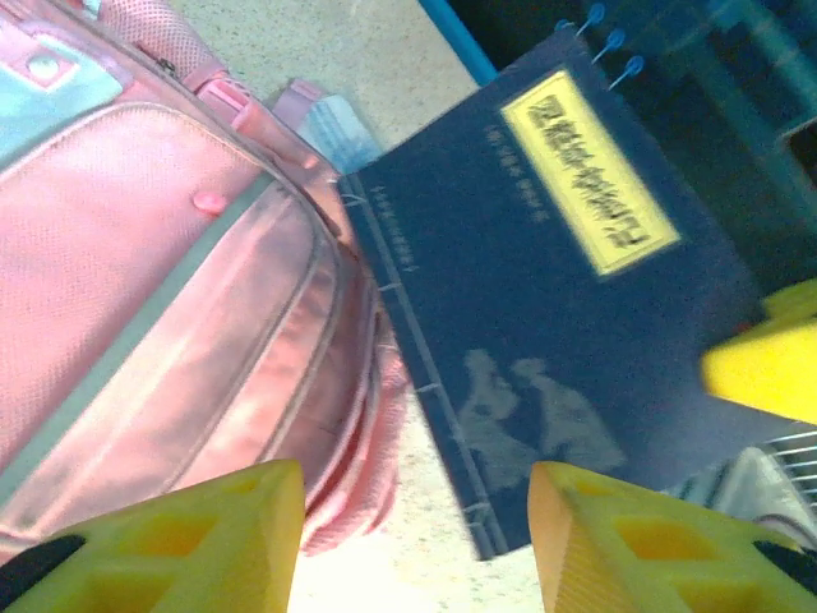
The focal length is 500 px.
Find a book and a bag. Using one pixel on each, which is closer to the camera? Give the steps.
Book: pixel (559, 281), depth ≈ 19.7 cm
Bag: pixel (197, 332), depth ≈ 23.5 cm
Depths: 19.7 < 23.5
Answer: book
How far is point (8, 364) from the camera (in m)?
0.20
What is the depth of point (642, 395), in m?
0.18
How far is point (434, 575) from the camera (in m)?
0.34
